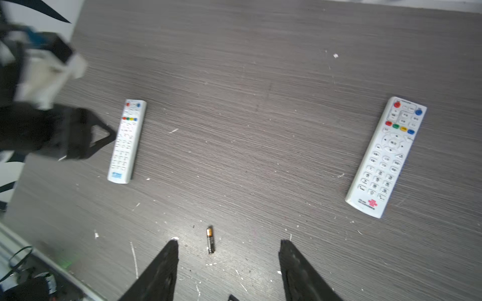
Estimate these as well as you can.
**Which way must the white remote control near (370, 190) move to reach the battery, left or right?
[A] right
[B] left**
B

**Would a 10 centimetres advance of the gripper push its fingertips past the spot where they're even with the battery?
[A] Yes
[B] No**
B

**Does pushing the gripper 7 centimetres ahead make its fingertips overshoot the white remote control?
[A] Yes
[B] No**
B

